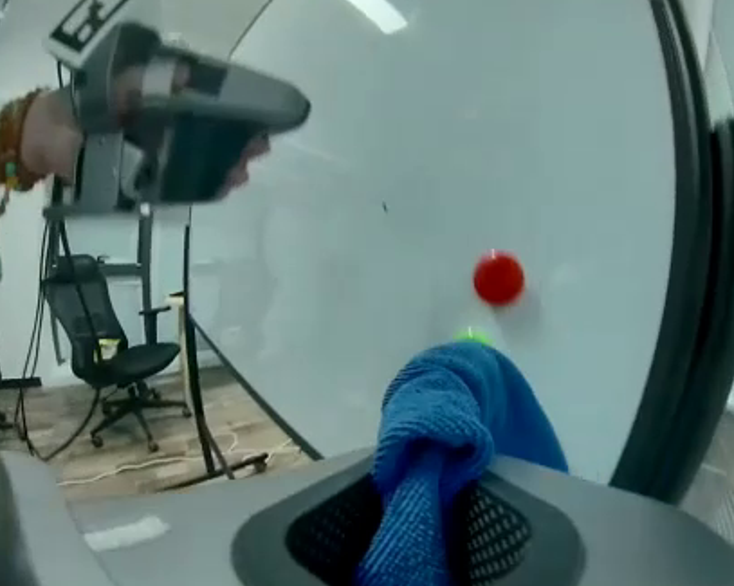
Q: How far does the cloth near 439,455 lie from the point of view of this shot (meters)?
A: Depth: 0.070 m.
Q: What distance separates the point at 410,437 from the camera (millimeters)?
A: 71 mm, roughly.
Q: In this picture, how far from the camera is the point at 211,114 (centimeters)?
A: Depth: 14.3 cm.
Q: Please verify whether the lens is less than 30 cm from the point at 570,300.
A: yep
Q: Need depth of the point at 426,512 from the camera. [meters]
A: Around 0.058 m.
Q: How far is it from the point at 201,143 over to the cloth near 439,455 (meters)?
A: It's about 0.210 m.
